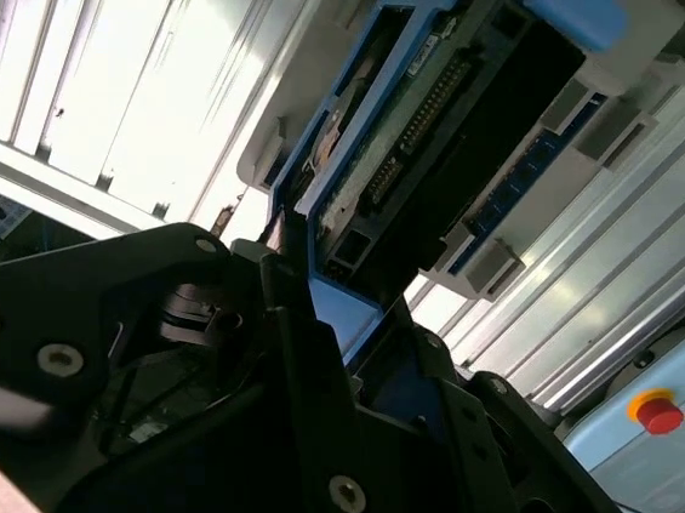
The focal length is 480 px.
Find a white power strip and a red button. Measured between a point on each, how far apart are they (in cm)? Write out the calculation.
White power strip: pixel (1, 224), depth ≈ 118.4 cm
Red button: pixel (658, 415), depth ≈ 36.8 cm
Difference across the image ≈ 105.1 cm
Depth difference = 118.4 − 36.8 = 81.6 cm
Distance = √(difference across the image² + depth difference²) = √(105.1² + 81.6²) = 133.1 cm
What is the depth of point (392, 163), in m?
0.122
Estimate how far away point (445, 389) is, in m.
0.103
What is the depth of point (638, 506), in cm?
47.6
